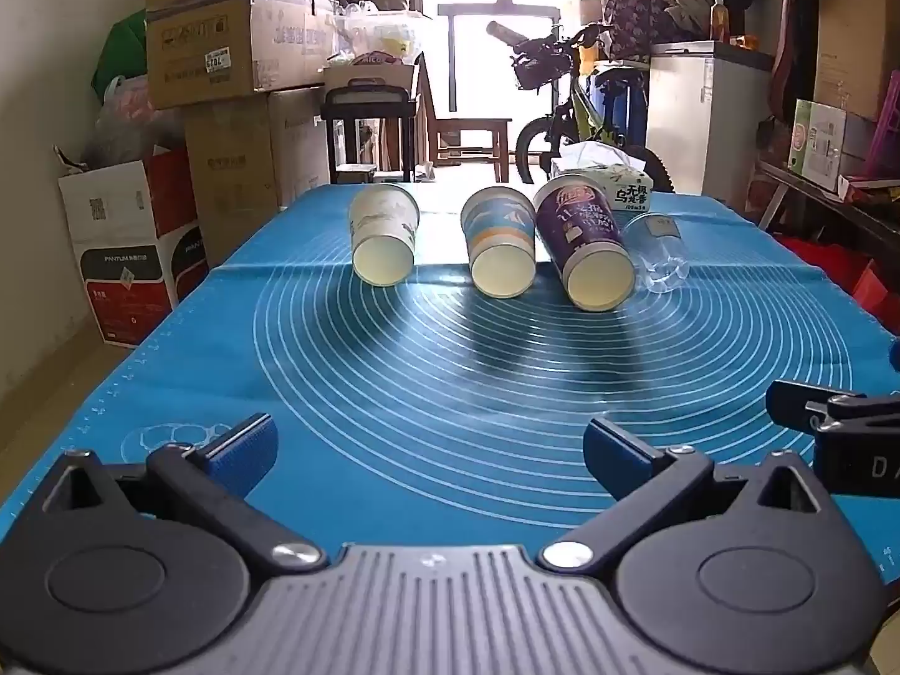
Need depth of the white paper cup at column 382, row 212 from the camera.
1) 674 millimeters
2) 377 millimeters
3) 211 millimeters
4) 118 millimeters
2) 377 millimeters

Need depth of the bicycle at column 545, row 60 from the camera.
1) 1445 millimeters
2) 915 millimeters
1) 1445 millimeters

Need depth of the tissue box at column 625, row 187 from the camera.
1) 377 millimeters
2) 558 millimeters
2) 558 millimeters

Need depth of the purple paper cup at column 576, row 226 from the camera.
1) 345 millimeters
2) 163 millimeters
1) 345 millimeters

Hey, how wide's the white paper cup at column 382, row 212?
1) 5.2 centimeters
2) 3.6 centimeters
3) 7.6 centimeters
1) 5.2 centimeters

